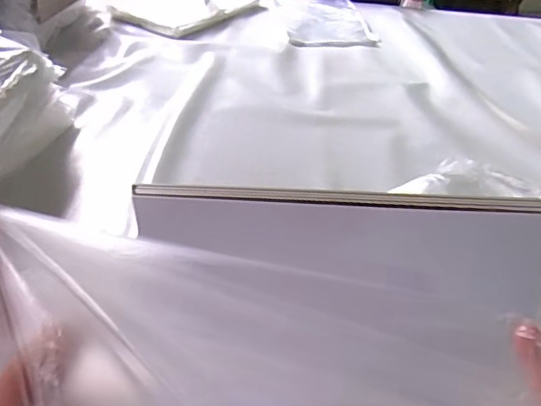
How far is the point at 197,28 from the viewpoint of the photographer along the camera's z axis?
43.33 inches

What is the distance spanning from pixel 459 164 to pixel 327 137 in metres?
0.214

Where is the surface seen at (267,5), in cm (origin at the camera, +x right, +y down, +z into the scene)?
(-0.7, -49.8, 123.9)

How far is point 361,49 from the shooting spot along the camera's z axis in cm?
107.7

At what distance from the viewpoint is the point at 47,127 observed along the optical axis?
0.702 meters

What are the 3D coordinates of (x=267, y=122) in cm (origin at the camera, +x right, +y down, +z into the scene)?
(-0.4, -13.4, 81.8)

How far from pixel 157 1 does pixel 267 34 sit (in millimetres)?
276

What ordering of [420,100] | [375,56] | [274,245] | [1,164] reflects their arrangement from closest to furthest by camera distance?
[274,245]
[1,164]
[420,100]
[375,56]

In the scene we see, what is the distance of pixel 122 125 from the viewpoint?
774 millimetres

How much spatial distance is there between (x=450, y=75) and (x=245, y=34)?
0.455m

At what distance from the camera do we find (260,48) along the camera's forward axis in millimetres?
1044

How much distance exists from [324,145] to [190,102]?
0.249 meters

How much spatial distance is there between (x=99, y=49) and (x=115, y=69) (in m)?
0.113

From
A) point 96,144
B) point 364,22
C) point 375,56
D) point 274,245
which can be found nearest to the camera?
point 274,245

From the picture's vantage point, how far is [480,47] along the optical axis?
3.655ft

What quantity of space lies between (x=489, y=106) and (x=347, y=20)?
1.492ft

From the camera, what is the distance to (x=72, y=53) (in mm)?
1038

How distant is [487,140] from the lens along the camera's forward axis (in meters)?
0.789

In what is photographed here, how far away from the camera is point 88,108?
2.610ft

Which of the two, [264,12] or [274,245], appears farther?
[264,12]

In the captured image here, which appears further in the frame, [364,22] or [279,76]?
[364,22]

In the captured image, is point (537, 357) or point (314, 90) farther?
point (314, 90)

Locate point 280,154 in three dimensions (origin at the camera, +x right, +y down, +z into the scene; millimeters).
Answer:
(16, -75, 753)
